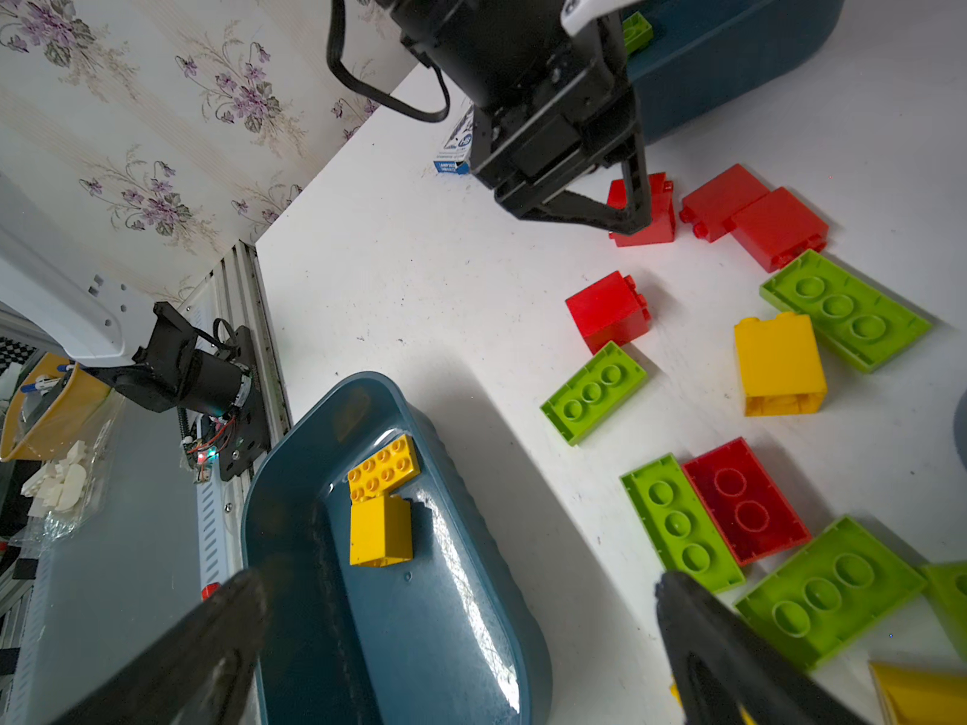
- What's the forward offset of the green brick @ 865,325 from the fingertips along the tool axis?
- about 5.0 inches
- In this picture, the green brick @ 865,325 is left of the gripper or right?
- right
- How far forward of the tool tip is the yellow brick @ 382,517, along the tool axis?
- about 5.8 inches
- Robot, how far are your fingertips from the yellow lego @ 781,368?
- about 7.7 inches
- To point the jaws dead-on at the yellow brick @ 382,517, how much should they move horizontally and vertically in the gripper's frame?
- 1.9 inches to the left, 5.3 inches down
